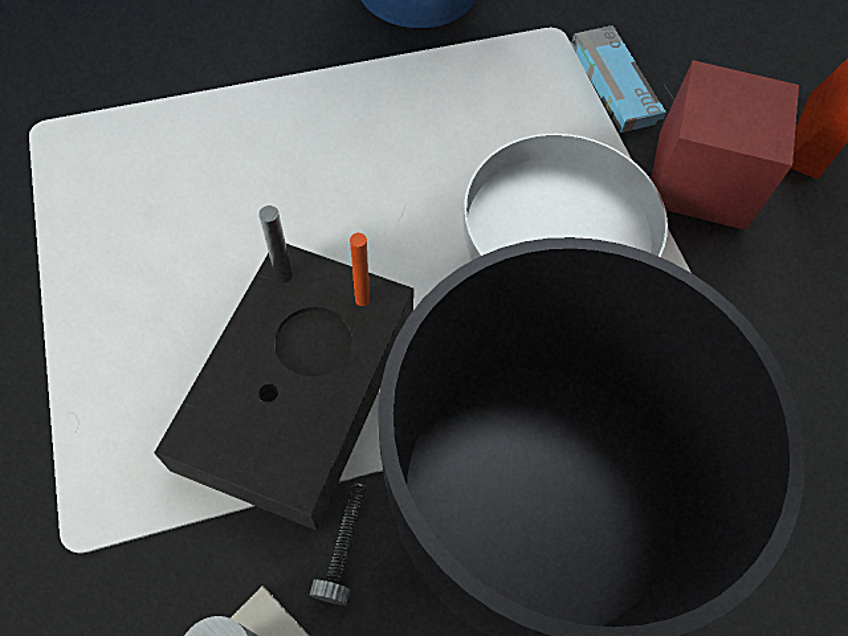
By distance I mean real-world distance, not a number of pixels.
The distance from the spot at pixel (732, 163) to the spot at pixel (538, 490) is 6.7 in.
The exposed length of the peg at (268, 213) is 1.8 in.
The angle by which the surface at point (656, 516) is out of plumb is 90°.
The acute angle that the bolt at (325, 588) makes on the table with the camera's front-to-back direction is 9°.
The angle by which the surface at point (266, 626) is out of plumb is 90°.
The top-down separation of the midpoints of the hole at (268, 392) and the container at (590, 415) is 4.5 in.
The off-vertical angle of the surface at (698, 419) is 4°.
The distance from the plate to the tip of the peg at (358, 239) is 1.8 in.
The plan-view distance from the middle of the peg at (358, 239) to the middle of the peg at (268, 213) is 1.4 in.
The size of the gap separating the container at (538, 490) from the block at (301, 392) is 0.7 in.
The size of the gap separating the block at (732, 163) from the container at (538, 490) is 3.8 in.
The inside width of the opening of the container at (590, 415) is 4.7 in.
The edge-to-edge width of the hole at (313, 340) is 1.2 in.
